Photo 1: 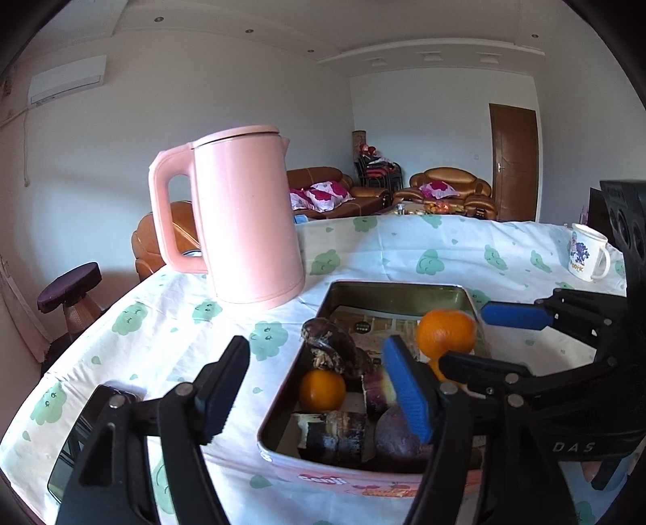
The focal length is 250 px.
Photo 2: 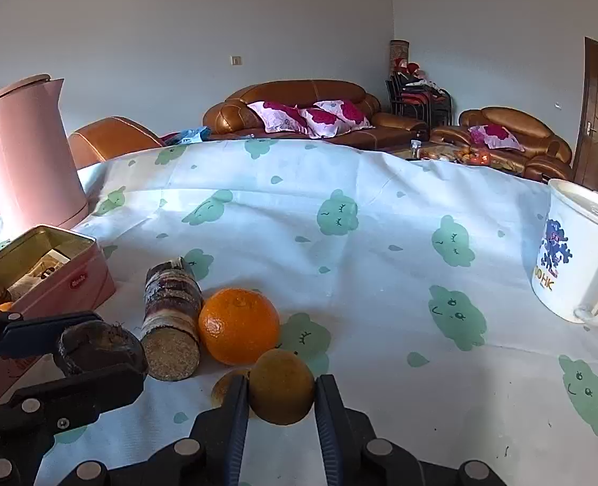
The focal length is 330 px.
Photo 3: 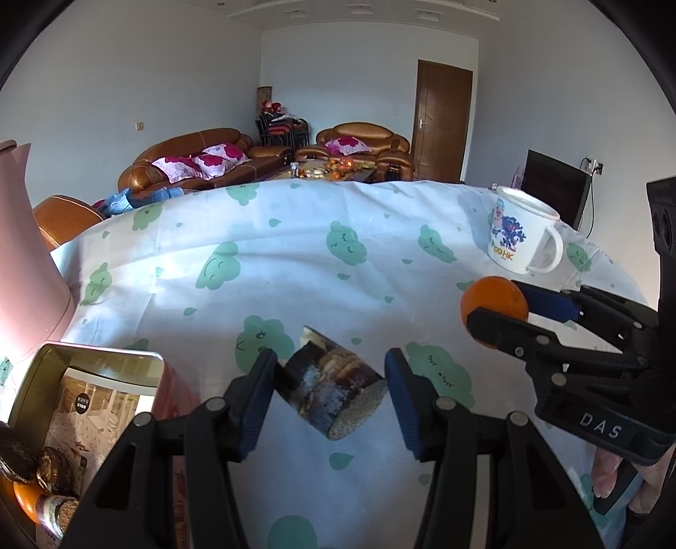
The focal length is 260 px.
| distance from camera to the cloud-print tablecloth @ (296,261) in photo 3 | 0.26 m |
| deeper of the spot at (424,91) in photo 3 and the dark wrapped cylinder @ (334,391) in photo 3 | The spot at (424,91) in photo 3 |
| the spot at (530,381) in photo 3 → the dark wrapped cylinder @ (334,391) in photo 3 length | 0.17 m |
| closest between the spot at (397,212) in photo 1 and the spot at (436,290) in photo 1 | The spot at (436,290) in photo 1 |
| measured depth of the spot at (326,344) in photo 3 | 0.11 m |
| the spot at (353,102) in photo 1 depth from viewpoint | 3.89 m |
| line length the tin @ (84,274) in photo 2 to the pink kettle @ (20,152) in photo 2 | 0.25 m |
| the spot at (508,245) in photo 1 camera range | 0.38 m |
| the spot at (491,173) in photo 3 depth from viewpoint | 2.59 m |
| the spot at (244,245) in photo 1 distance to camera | 0.28 m |
